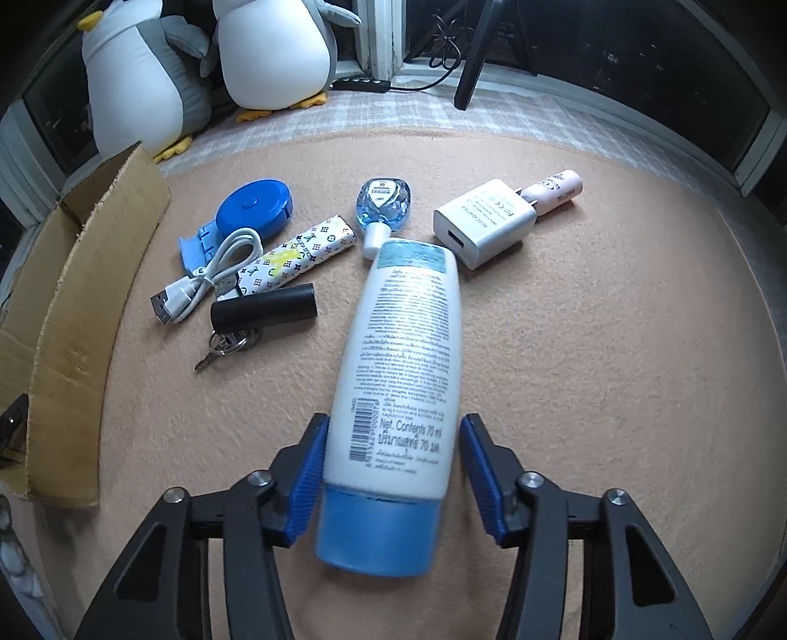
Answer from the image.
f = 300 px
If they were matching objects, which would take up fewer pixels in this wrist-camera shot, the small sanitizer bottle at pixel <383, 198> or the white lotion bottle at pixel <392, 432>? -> the small sanitizer bottle
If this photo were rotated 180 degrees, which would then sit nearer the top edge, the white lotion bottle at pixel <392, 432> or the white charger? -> the white lotion bottle
